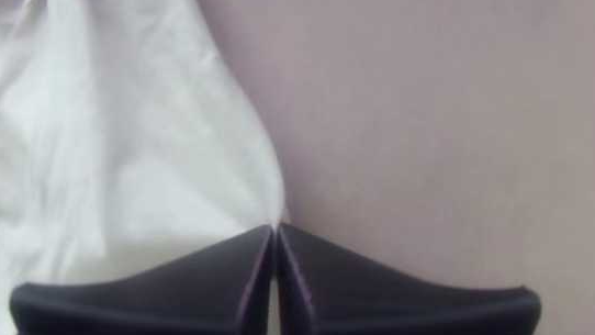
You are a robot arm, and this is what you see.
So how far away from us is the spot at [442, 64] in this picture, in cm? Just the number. 11.1
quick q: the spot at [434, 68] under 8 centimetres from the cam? No
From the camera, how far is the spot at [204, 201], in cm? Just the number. 12.4
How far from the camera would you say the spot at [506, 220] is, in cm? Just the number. 10.6
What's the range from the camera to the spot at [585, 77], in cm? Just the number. 9.5
